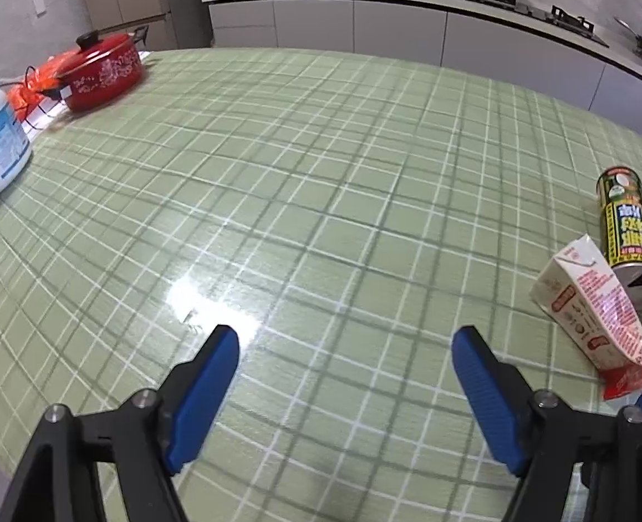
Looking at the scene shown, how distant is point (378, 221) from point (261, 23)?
171.9cm

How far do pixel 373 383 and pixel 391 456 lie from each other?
0.044 metres

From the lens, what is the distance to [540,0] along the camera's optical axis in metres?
1.136

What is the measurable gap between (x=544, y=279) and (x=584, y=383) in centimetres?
7.7

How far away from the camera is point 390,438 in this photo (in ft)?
0.531

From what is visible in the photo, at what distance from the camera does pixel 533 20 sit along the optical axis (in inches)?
37.25

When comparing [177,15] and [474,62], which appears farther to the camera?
[177,15]

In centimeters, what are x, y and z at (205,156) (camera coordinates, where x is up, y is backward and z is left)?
(10.2, -31.3, 11.6)

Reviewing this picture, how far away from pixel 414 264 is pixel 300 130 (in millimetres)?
190

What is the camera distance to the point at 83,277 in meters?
0.234

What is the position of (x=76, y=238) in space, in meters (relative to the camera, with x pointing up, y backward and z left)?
(0.017, -0.261, 0.233)

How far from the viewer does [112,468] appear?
5.90 inches

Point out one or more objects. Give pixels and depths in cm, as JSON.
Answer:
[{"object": "green checked table", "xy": [296, 207], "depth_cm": 26.3}, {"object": "red pot", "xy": [102, 71], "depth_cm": 40.8}, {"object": "crushed pink-and-white milk carton", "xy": [596, 313], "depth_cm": 14.5}, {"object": "yellow-and-black can", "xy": [626, 232], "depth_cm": 17.3}]

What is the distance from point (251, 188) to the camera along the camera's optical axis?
280mm

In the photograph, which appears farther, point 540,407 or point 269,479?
point 269,479

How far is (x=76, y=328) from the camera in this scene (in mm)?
207

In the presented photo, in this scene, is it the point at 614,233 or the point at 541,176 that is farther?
the point at 541,176

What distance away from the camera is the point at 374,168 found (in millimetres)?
285
